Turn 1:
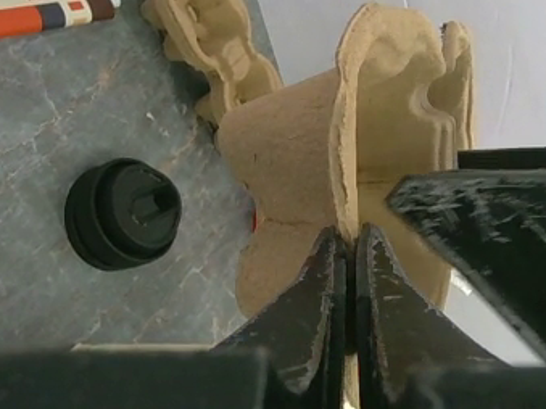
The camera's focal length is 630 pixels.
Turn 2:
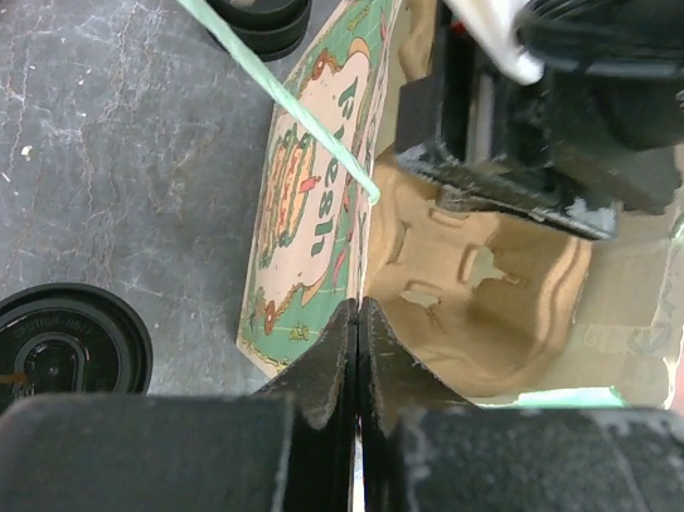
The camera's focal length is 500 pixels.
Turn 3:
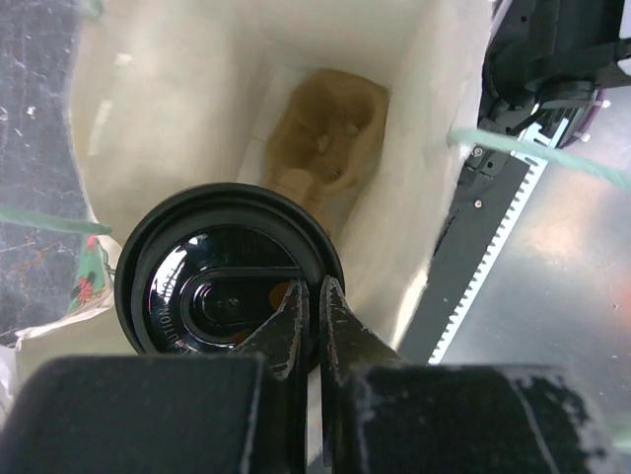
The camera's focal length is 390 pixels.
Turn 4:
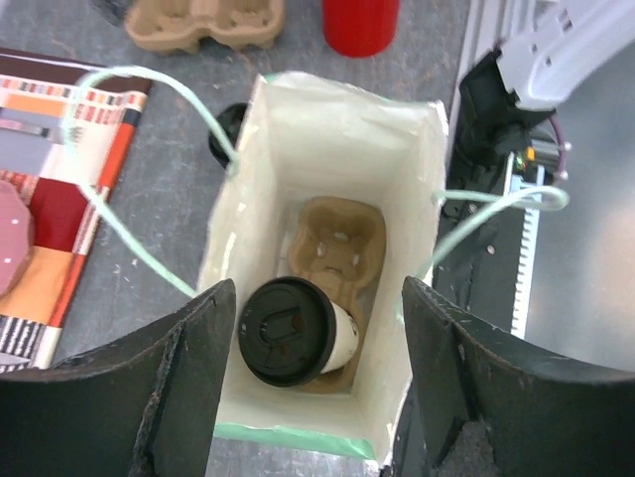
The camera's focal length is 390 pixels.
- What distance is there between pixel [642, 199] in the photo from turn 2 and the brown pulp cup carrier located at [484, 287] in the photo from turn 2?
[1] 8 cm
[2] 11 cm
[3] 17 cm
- 2
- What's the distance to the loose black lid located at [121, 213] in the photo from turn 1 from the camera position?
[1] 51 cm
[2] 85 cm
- 1
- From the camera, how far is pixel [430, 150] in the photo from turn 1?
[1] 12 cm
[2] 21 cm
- 2
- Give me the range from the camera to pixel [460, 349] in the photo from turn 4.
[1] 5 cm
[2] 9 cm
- 2
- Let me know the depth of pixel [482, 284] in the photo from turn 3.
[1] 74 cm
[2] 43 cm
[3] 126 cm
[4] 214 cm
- 2
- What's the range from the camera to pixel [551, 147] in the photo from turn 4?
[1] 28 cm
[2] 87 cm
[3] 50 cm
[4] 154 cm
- 3
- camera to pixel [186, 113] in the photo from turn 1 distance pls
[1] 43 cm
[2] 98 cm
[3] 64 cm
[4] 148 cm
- 3
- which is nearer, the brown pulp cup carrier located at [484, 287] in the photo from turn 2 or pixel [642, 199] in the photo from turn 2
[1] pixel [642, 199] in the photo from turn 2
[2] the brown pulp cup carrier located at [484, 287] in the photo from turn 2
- 1
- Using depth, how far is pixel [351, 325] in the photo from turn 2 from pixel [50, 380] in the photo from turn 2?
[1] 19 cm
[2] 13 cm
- 1
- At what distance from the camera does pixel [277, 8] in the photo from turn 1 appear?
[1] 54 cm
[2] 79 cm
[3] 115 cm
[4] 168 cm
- 2
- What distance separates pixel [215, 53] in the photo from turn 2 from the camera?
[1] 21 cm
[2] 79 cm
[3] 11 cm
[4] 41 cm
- 4
